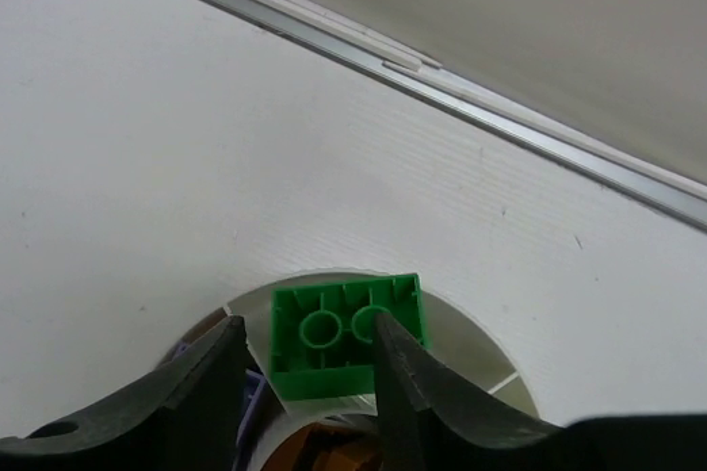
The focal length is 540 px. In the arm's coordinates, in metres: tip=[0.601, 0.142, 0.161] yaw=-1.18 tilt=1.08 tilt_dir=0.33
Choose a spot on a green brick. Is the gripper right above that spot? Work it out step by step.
Green brick: at (320, 321)
Where the gripper would land: (309, 326)
Offset right in the picture ≈ 0.003 m
Offset up in the picture ≈ 0.001 m
Picture right, in the arm's axes = (cos(yaw), sin(yaw)) = (cos(-1.18), sin(-1.18)) = (0.381, -0.925)
Picture up, in the arm's axes = (-sin(yaw), cos(yaw)) = (0.925, 0.381)
Move = offset right * picture right + offset up * picture up = 0.003 * (0.381, -0.925) + 0.001 * (0.925, 0.381) = (0.002, -0.002) m
Goal = tip + move = (0.601, 0.142) + (0.002, -0.002) = (0.603, 0.140) m
Distance to move = sqrt(0.002^2 + (-0.002)^2) = 0.003 m
Lined up (within 0.02 m)? 0.003 < 0.02, so yes
